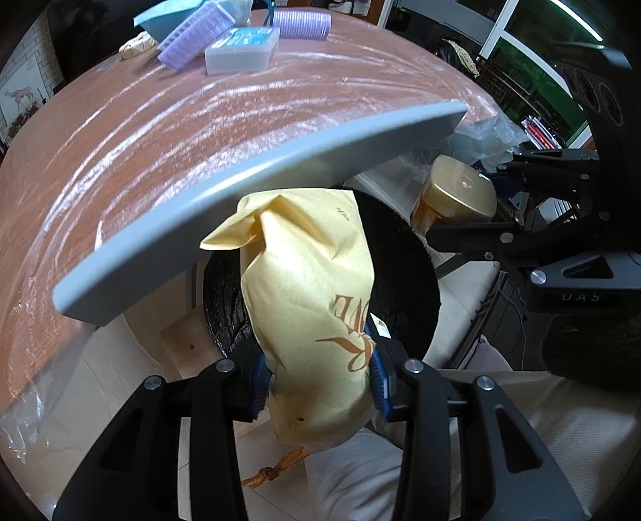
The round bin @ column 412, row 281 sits 26.6 centimeters from the camera.
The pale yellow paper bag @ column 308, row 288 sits 7.4 centimeters from the camera.
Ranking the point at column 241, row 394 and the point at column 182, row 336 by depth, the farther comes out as the point at column 182, row 336.
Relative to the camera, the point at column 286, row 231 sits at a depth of 7.7 centimeters.
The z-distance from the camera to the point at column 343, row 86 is 15.1 centimeters.
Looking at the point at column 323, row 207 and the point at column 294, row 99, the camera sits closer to the point at column 323, row 207.
